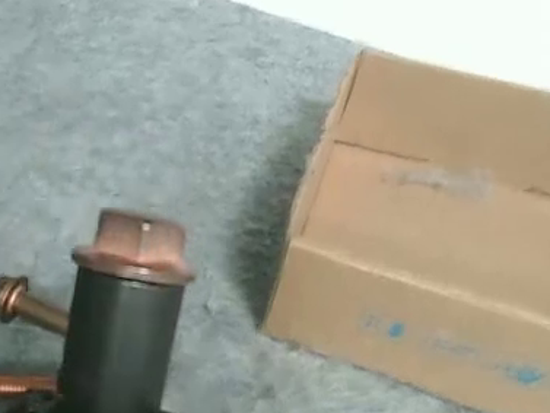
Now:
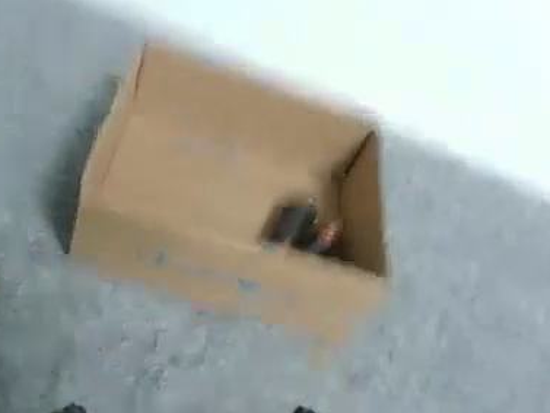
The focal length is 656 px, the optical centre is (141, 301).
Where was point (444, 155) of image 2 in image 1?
out of view
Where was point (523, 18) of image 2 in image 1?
out of view
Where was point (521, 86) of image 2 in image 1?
out of view
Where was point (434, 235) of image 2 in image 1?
out of view
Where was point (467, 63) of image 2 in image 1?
out of view
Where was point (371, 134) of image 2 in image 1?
out of view
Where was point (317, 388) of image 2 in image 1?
out of view
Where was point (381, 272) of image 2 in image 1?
out of view
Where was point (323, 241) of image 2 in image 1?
out of view
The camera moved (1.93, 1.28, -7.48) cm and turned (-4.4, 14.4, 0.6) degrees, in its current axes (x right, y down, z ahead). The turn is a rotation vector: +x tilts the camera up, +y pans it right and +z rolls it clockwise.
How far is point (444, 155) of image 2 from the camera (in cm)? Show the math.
Same point in image 1: out of view, so can't triangulate
Depth by eye: about 47.8 cm
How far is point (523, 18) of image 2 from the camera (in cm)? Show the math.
Same point in image 1: out of view, so can't triangulate
Depth by eye: about 43.9 cm
